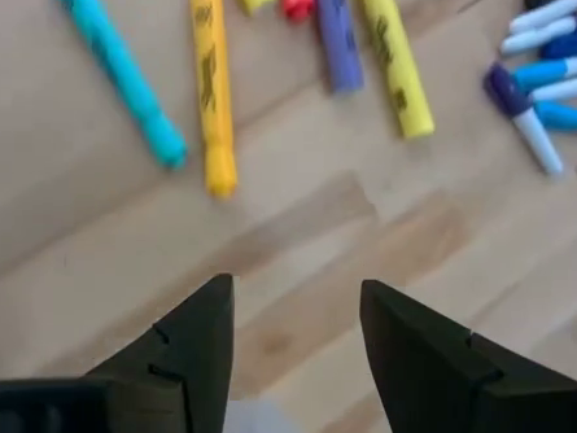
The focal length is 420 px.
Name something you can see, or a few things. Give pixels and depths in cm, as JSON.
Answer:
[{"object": "purple marker", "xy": [339, 40], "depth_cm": 24.1}, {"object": "teal marker", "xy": [122, 74], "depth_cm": 22.0}, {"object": "long yellow marker", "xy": [211, 86], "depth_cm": 22.4}, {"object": "wooden table", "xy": [16, 232], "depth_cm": 21.6}]

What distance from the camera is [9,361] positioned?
21.7cm

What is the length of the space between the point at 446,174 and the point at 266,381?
17.4 centimetres

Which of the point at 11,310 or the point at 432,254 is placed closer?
the point at 11,310

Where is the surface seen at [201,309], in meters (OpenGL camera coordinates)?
(-0.018, -0.019, -0.084)

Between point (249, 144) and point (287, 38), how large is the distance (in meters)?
0.07

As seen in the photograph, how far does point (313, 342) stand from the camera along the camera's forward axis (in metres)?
0.26

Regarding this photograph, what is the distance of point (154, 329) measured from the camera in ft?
0.24

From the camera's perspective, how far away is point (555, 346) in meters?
0.30

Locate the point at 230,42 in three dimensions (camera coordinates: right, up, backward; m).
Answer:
(-0.034, 0.100, -0.241)

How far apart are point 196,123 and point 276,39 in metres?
0.07

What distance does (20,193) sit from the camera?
8.52 inches

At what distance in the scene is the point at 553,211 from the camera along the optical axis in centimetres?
29.8

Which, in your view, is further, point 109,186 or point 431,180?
point 431,180

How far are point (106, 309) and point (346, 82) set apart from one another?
0.19 meters

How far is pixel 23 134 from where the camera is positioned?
216 mm

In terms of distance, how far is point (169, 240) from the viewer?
23.6 centimetres
